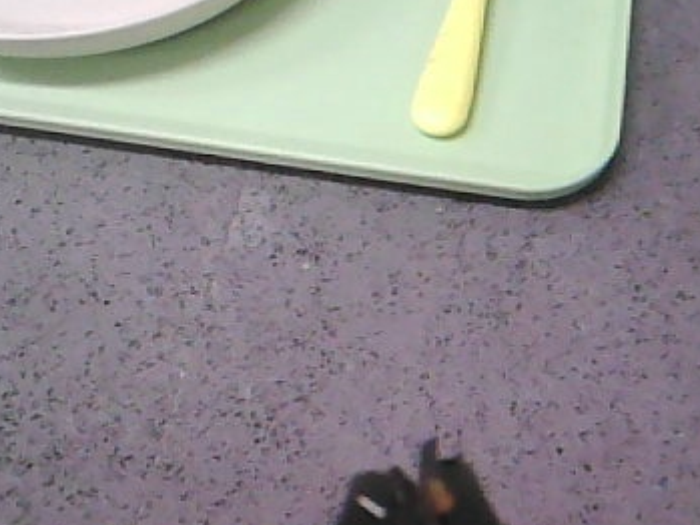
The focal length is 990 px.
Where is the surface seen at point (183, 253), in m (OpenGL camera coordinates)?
(-0.060, 0.003, -0.360)

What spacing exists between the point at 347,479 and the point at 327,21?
20.4cm

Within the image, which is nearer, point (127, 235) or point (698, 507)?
point (698, 507)

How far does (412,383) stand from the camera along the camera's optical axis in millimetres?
326

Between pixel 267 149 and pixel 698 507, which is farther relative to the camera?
pixel 267 149

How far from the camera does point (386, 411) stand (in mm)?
321

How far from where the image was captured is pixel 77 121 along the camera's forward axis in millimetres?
381

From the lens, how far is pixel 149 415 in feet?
1.06

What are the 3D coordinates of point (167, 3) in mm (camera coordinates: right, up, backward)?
(-78, 111, -430)

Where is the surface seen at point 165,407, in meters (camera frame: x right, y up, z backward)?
(-0.060, -0.048, -0.326)

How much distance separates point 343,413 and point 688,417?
111 mm

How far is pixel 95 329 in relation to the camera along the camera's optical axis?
0.34 m

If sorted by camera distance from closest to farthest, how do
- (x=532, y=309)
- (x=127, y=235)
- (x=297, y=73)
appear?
(x=532, y=309) → (x=127, y=235) → (x=297, y=73)

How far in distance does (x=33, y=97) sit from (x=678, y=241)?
0.26 m

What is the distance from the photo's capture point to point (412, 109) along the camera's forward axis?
38.9 centimetres

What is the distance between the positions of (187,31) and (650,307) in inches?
8.73

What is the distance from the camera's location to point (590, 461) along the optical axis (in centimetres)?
30.8

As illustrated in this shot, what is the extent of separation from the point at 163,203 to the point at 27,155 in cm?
6.0

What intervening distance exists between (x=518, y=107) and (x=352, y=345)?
123 mm

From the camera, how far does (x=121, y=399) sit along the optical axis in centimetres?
32.8

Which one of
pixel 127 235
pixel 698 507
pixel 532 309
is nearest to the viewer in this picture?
pixel 698 507

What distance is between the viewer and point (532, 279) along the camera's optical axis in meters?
0.35

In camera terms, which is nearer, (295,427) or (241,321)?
(295,427)
